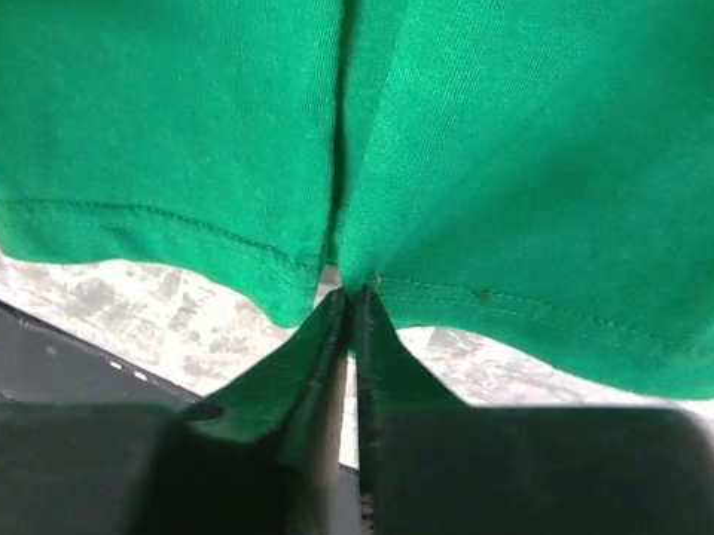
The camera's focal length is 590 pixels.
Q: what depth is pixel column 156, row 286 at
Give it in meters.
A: 0.206 m
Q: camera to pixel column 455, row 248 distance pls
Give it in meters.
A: 0.144 m
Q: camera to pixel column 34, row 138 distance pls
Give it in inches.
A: 6.2 in
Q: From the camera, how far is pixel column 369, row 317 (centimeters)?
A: 12.2 cm
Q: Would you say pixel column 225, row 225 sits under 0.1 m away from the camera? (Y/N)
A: N
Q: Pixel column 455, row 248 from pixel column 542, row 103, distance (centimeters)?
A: 4.2 cm
